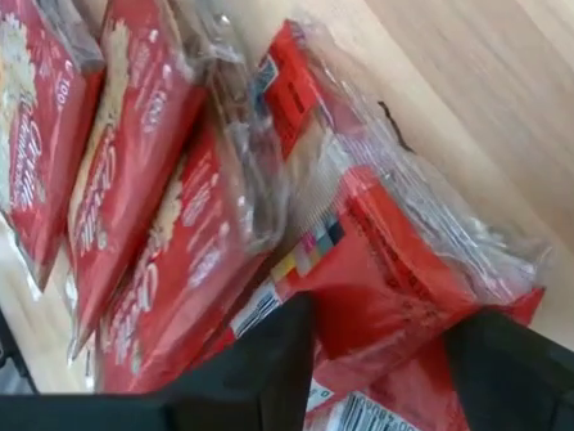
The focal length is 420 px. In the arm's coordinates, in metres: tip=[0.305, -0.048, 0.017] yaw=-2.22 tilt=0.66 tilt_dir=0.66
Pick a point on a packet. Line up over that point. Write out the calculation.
Packet: at (378, 290)
Where the gripper would land: (385, 304)
Error right in the picture ≈ 0.005 m
Error up in the picture ≈ 0.008 m
Picture right, in the arm's axes = (cos(yaw), sin(yaw)) = (cos(-2.22), sin(-2.22)) = (-0.605, -0.797)
Picture up, in the arm's axes = (-sin(yaw), cos(yaw)) = (0.797, -0.605)
Move = error right · picture right + error up · picture up = 0.005 · (-0.605, -0.797) + 0.008 · (0.797, -0.605) = (0.003, -0.009) m
Goal = tip + move = (0.305, -0.048) + (0.003, -0.009) = (0.308, -0.057) m
Length of the move = √(0.003² + (-0.009)²) = 0.009 m
Lined up before moving (within 0.02 m)? 0.009 < 0.02, so yes
